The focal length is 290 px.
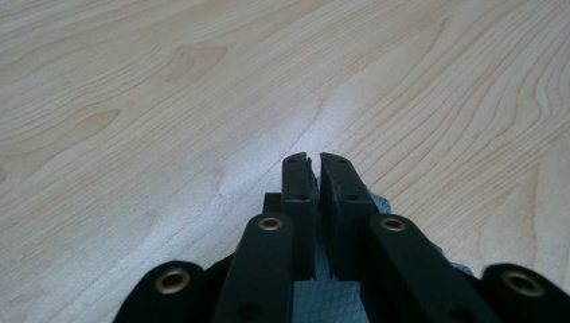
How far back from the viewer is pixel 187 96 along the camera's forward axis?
15.2cm

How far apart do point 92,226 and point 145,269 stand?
3.0 centimetres

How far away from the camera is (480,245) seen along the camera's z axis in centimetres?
12.6

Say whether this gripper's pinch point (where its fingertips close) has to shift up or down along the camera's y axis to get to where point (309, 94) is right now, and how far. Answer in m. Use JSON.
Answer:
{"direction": "up", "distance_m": 0.043}

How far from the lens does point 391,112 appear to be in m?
0.155

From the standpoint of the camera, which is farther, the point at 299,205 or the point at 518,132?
the point at 518,132

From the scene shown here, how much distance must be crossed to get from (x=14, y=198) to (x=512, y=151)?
0.767ft

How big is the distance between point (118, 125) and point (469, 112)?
7.19 inches

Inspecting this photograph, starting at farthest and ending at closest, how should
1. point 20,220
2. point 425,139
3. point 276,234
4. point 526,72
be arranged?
1. point 526,72
2. point 425,139
3. point 20,220
4. point 276,234

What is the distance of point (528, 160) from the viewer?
0.482 feet

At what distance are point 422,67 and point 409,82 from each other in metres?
0.016

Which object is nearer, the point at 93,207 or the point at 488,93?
the point at 93,207

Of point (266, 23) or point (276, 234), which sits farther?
point (266, 23)

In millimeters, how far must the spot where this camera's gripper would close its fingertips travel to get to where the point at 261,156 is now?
34

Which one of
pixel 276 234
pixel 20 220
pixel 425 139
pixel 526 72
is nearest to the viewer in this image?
pixel 276 234

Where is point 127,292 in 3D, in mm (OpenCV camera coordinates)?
(-60, 50, 110)

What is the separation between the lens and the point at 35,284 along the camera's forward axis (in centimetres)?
10.9

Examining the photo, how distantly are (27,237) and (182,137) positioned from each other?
0.237ft

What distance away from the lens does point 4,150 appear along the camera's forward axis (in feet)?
0.432

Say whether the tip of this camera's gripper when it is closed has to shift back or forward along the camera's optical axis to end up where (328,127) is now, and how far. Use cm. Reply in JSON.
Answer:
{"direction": "forward", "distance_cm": 3.5}

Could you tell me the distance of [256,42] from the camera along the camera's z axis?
172 mm

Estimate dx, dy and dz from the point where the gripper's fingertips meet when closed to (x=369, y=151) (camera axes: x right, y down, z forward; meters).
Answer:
(0.032, -0.013, 0.030)

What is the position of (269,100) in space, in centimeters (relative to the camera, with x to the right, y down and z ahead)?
(-0.8, -3.2, 15.4)

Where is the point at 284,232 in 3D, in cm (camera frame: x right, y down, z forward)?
(0.0, 1.6, 6.9)

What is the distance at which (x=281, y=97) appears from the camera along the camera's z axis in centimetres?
15.5

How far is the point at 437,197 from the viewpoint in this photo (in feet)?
0.442

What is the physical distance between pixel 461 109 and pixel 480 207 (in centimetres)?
5.6
